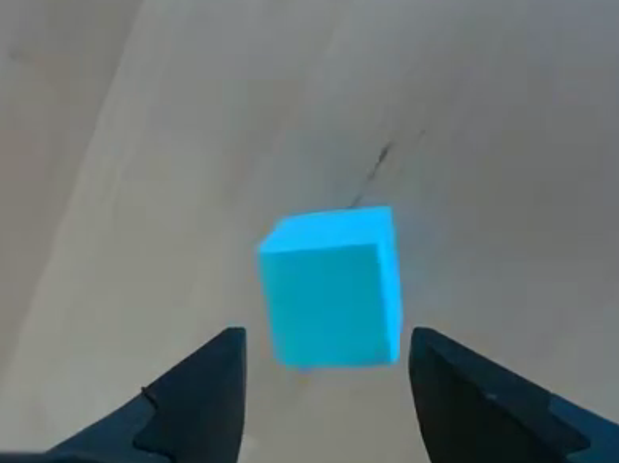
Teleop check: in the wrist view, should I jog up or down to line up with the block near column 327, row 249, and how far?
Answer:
Up by 19 mm
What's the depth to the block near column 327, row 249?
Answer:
About 119 mm
